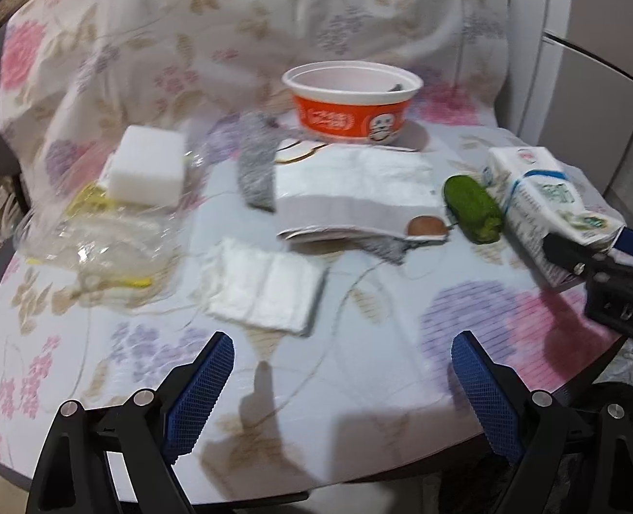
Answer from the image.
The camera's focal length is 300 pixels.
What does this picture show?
A robot gripper faces a surface covered in flowery cloth, with a tub, a green vegetable, white packets and other odds and ends on it.
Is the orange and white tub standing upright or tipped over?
Standing upright
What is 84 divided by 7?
12
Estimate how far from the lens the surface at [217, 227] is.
Approx. 21.5 cm
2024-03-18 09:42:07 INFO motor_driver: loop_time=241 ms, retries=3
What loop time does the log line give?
The loop time is 241 ms.
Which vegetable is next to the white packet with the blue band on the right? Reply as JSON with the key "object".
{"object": "green vegetable"}
